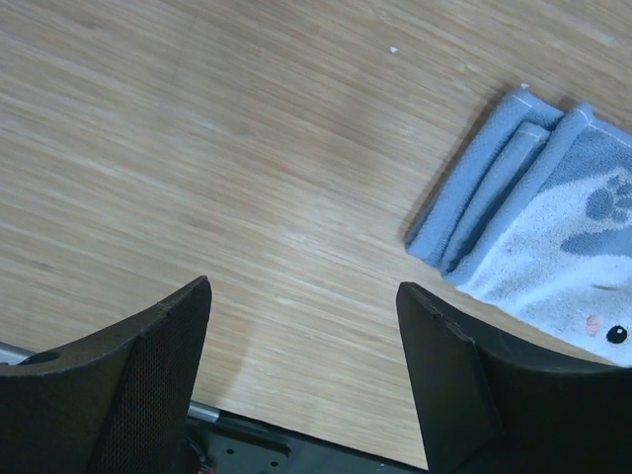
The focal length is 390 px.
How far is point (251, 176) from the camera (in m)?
0.248
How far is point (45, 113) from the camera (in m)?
0.231
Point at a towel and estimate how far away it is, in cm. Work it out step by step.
Location: (525, 227)
Edge pixels: (512, 315), (606, 122)
Span in the image = √((606 - 512)² + (315 - 122)²) = 215 px
Real span ≈ 13.1 cm
Distance from the camera = focal length × real span / span in the image = 390 × 13.1 / 215 = 23.8 cm
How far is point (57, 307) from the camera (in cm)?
28.3
